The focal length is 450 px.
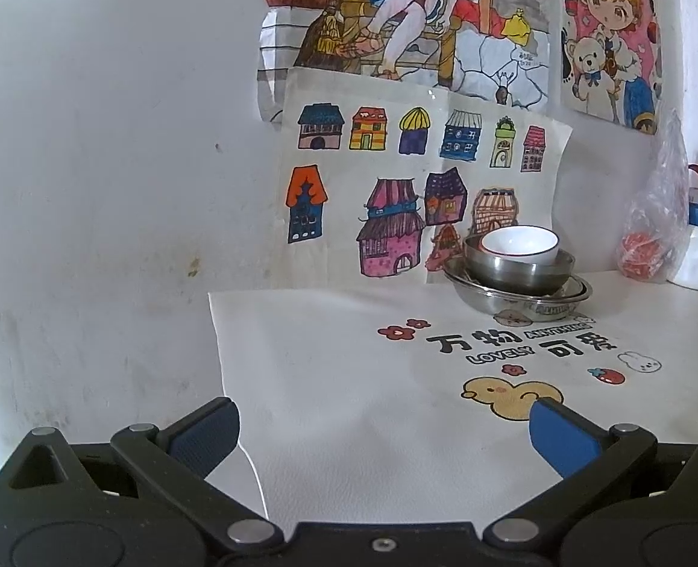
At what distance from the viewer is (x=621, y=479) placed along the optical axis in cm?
6.7

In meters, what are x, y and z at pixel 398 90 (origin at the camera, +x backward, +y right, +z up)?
(-0.460, 0.052, 0.212)

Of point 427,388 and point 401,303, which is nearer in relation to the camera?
point 427,388

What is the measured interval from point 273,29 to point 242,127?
0.346ft

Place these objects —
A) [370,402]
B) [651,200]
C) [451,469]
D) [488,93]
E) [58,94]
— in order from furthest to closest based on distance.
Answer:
[651,200] > [488,93] > [58,94] > [370,402] > [451,469]

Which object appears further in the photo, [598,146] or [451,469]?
[598,146]

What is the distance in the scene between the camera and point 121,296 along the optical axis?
42.7cm

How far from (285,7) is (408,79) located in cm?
15.7

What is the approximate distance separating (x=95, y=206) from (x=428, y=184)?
361 mm

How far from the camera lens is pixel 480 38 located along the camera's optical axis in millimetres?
474

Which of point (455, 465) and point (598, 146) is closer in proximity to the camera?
point (455, 465)

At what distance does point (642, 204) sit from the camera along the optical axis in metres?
0.570

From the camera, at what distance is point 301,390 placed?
0.291m

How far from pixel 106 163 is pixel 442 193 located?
1.209 ft

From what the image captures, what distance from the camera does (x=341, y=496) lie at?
194 millimetres

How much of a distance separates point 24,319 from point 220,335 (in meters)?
0.244

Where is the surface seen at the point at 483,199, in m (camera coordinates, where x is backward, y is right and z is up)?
(-0.535, 0.165, 0.104)

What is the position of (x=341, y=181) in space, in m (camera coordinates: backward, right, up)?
(-0.472, -0.009, 0.108)

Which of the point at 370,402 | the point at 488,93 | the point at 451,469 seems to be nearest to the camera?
the point at 451,469

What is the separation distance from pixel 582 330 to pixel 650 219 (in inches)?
12.03

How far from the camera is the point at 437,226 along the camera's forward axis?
20.47 inches

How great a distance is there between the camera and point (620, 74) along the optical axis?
0.555 m

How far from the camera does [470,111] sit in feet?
1.627
